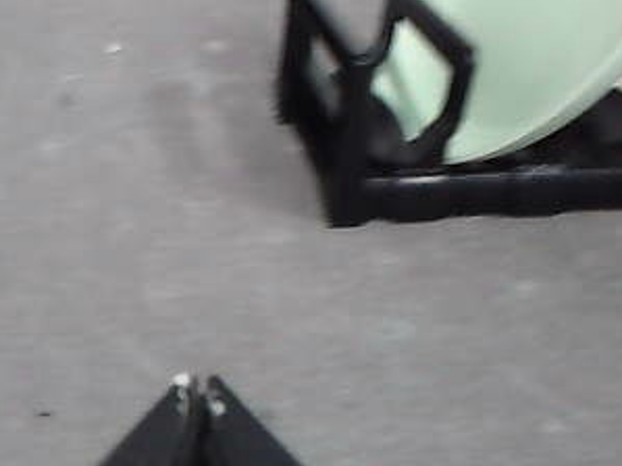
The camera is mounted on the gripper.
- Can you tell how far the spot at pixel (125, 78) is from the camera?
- I'd say 52.7 cm.
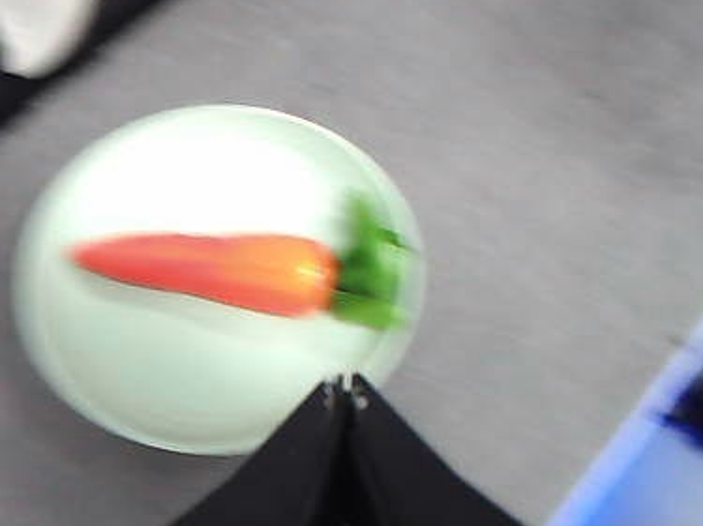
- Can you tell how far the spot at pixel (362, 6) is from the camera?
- I'd say 54.9 cm.
